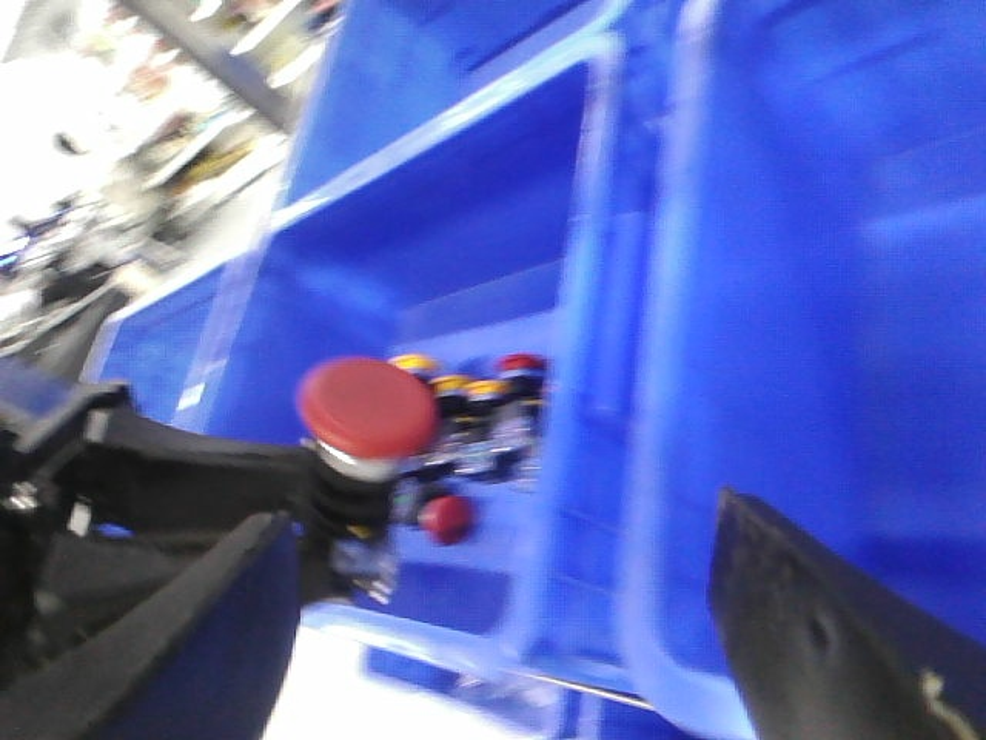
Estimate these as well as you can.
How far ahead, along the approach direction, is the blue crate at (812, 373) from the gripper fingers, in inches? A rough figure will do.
9
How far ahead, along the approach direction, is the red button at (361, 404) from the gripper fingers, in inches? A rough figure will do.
4
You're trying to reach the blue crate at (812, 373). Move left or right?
right
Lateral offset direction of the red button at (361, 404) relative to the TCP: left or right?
left
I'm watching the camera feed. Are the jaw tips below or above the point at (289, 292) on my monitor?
below
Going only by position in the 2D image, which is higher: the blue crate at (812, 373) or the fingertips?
the blue crate at (812, 373)
